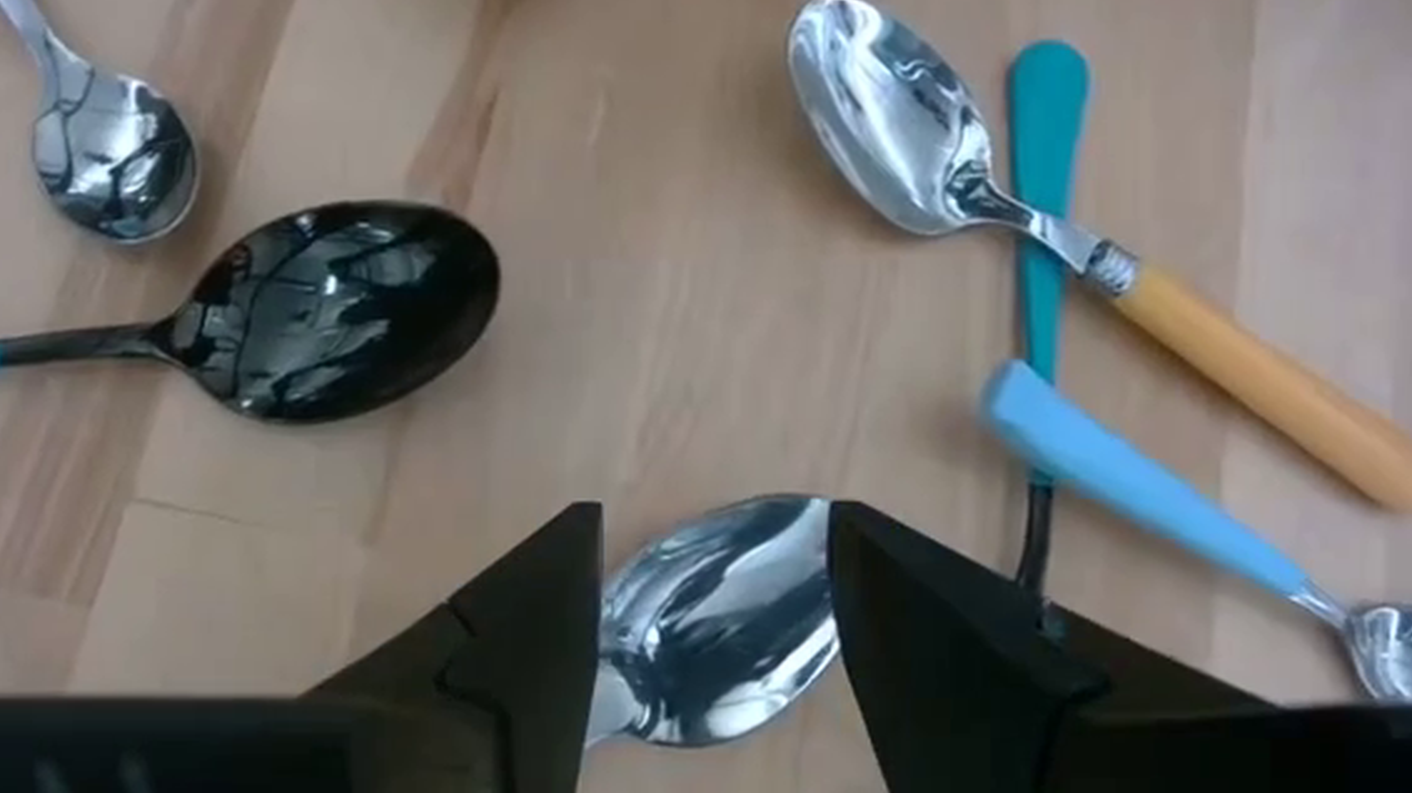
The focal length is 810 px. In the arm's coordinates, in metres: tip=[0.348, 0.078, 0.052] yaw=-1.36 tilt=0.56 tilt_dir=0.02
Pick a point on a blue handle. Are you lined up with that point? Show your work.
Blue handle: pixel (1056, 437)
Going straight down, the gripper lands at: (661, 537)
Offset right in the picture ≈ 0.082 m
Offset up in the picture ≈ 0.020 m
Picture right, in the arm's axes = (cos(yaw), sin(yaw)) = (cos(-1.36), sin(-1.36)) = (0.209, -0.978)
Picture up, in the arm's axes = (-sin(yaw), cos(yaw)) = (0.978, 0.209)
Move = offset right * picture right + offset up * picture up = 0.082 * (0.209, -0.978) + 0.020 * (0.978, 0.209) = (0.037, -0.076) m
Target = tip + move = (0.348, 0.078) + (0.037, -0.076) = (0.385, 0.002) m
Length of the move = sqrt(0.037^2 + (-0.076)^2) = 0.085 m
Lined up (within 0.02 m)? 0.085 >= 0.02, so no
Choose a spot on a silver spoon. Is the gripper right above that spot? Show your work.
Silver spoon: pixel (717, 634)
Going straight down, the gripper lands at: (661, 537)
Offset right in the picture ≈ 0.010 m
Offset up in the picture ≈ -0.017 m
Picture right, in the arm's axes = (cos(yaw), sin(yaw)) = (cos(-1.36), sin(-1.36)) = (0.209, -0.978)
Picture up, in the arm's axes = (-sin(yaw), cos(yaw)) = (0.978, 0.209)
Move = offset right * picture right + offset up * picture up = 0.010 * (0.209, -0.978) + (-0.017) * (0.978, 0.209) = (-0.015, -0.013) m
Target = tip + move = (0.348, 0.078) + (-0.015, -0.013) = (0.333, 0.065) m
Length of the move = sqrt((-0.015)^2 + (-0.013)^2) = 0.01985 m
Lined up (within 0.02 m)? 0.01985 < 0.02, so yes
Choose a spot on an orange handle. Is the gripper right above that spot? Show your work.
Orange handle: pixel (1348, 437)
Going straight down, the gripper lands at: (661, 537)
Offset right in the picture ≈ 0.167 m
Offset up in the picture ≈ 0.024 m
Picture right, in the arm's axes = (cos(yaw), sin(yaw)) = (cos(-1.36), sin(-1.36)) = (0.209, -0.978)
Picture up, in the arm's axes = (-sin(yaw), cos(yaw)) = (0.978, 0.209)
Move = offset right * picture right + offset up * picture up = 0.167 * (0.209, -0.978) + 0.024 * (0.978, 0.209) = (0.058, -0.158) m
Target = tip + move = (0.348, 0.078) + (0.058, -0.158) = (0.406, -0.080) m
Length of the move = sqrt(0.058^2 + (-0.158)^2) = 0.168 m
Lined up (within 0.02 m)? 0.168 >= 0.02, so no
